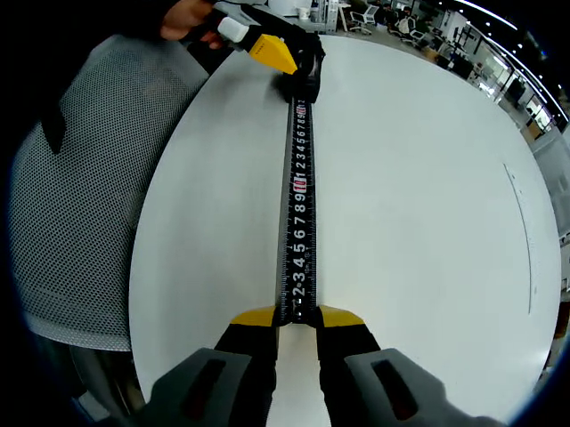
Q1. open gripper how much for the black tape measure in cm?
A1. A gripper closing on the black tape measure needs an opening of about 2.3cm.

